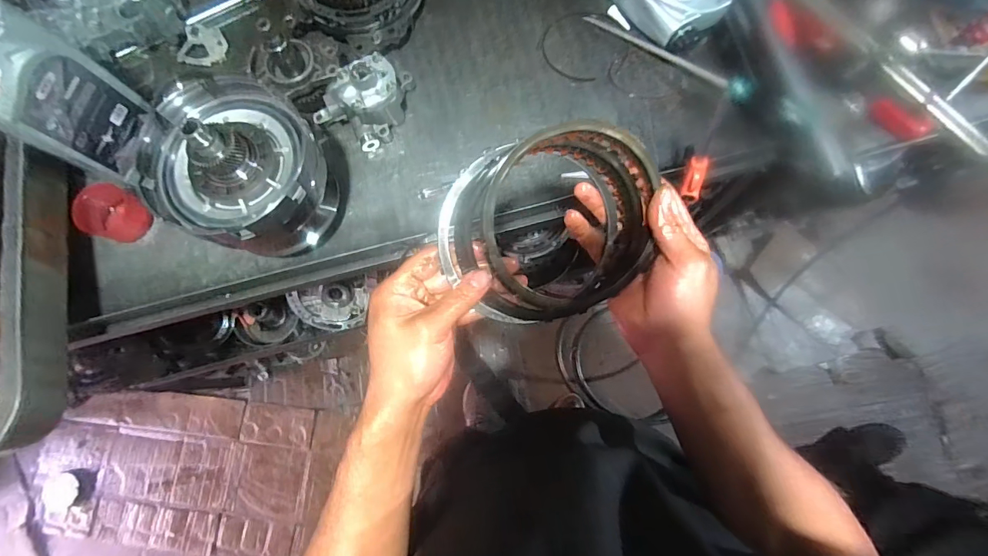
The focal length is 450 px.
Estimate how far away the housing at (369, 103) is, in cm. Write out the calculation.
Endpoints: (407, 72), (361, 150)
True span ≈ 12.0 cm
Apparent span = √((407 - 361)² + (150 - 72)²) = 91 px
Depth = focal length · true span / apparent span = 450 · 12.0 / 91 = 59.3 cm
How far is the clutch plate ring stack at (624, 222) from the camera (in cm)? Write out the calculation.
Endpoints: (437, 241), (654, 241)
True span ≈ 17.2 cm
Apparent span = 654 - 437 = 217 px
Depth = focal length · true span / apparent span = 450 · 17.2 / 217 = 35.7 cm
